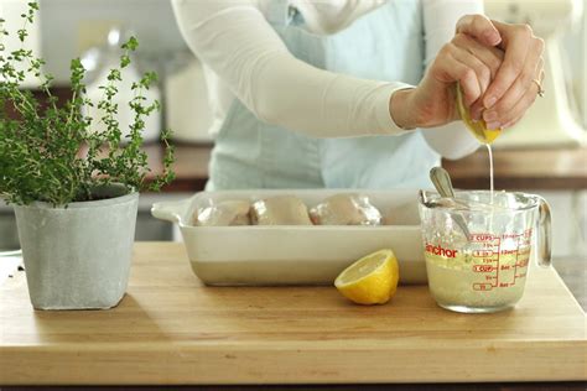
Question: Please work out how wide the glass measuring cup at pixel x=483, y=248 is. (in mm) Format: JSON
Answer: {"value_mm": 130}

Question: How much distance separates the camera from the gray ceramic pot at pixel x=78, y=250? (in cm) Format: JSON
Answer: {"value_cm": 148.3}

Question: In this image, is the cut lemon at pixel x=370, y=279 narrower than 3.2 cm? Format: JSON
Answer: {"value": false}

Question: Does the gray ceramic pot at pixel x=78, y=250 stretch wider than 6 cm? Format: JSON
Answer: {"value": true}

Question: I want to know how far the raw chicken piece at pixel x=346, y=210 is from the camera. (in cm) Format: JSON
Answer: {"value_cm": 159.7}

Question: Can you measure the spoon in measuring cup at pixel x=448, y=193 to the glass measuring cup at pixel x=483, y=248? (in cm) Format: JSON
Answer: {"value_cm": 10.0}

